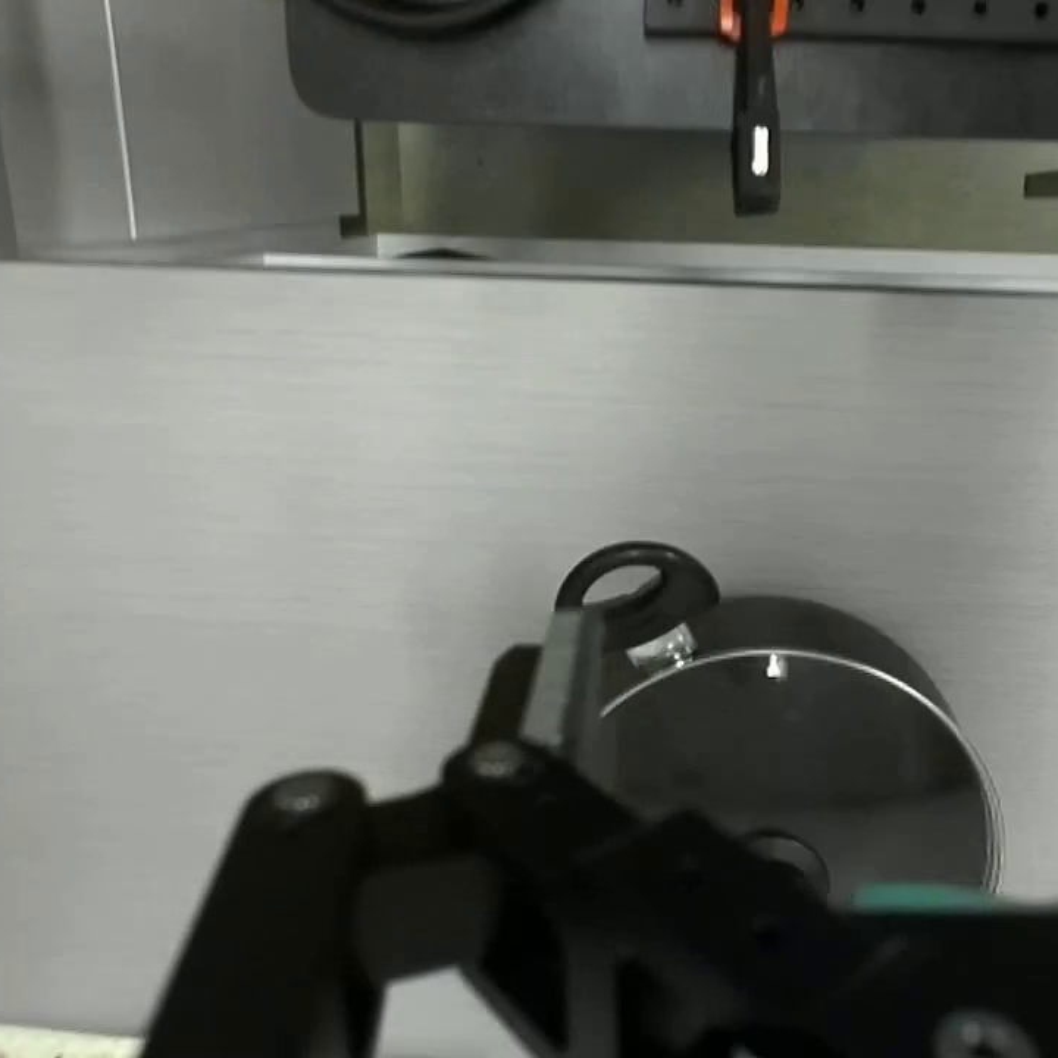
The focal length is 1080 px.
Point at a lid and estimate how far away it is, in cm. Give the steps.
Pixel: (781, 739)
Opposite edges: (638, 685), (999, 851)
Size in pixels = sqrt((999 - 638)^2 + (851 - 685)^2) = 397 px
Real size ≈ 20.2 cm
Distance = focal length * real size / size in pixels = 1080 * 20.2 / 397 = 55.0 cm
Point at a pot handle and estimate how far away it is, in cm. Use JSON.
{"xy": [676, 597], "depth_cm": 53.3}
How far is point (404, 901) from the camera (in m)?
0.11
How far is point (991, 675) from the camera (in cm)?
65.7
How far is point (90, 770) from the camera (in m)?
0.70
